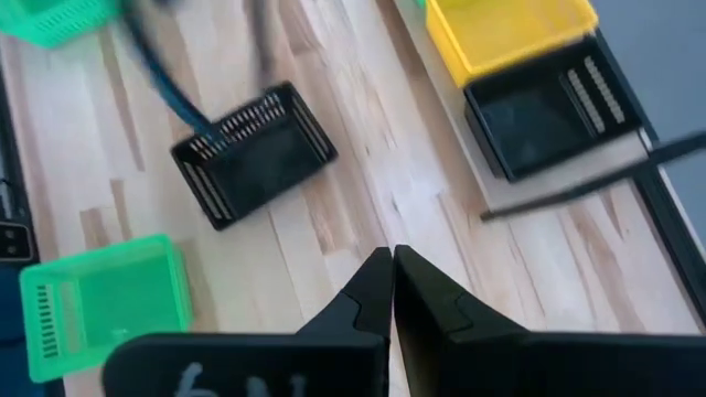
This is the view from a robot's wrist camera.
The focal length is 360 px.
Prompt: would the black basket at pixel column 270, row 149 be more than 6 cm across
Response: yep

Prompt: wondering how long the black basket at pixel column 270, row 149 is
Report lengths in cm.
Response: I'd say 16.9 cm.

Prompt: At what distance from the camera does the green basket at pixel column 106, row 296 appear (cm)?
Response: Around 40.9 cm.

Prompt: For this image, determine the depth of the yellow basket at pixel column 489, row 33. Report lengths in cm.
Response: Estimated at 44.2 cm.

